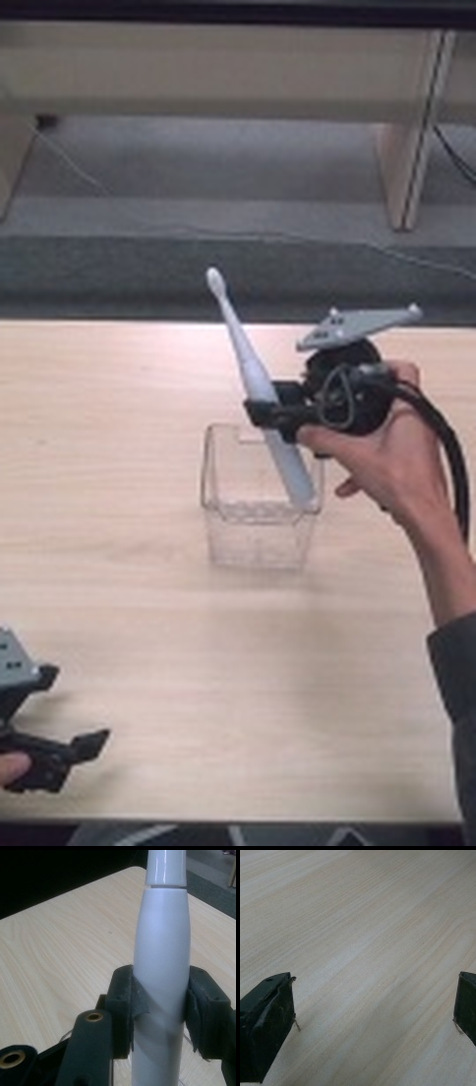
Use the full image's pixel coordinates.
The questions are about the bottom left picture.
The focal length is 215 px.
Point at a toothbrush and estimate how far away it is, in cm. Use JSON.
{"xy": [161, 948], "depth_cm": 8.2}
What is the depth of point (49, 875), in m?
0.56
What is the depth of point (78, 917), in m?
0.43
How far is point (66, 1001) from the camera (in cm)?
31.1
